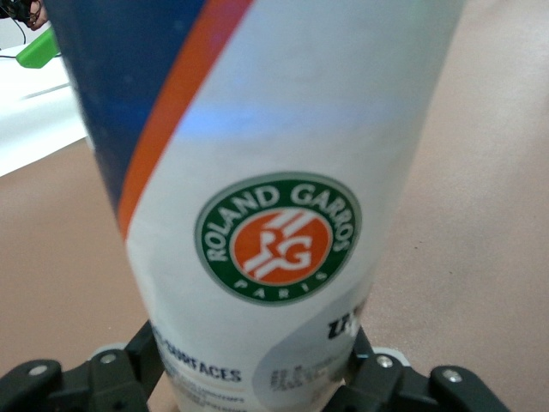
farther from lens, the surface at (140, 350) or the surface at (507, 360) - the surface at (507, 360)
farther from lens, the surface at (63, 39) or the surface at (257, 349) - the surface at (257, 349)
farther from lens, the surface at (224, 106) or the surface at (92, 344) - the surface at (92, 344)
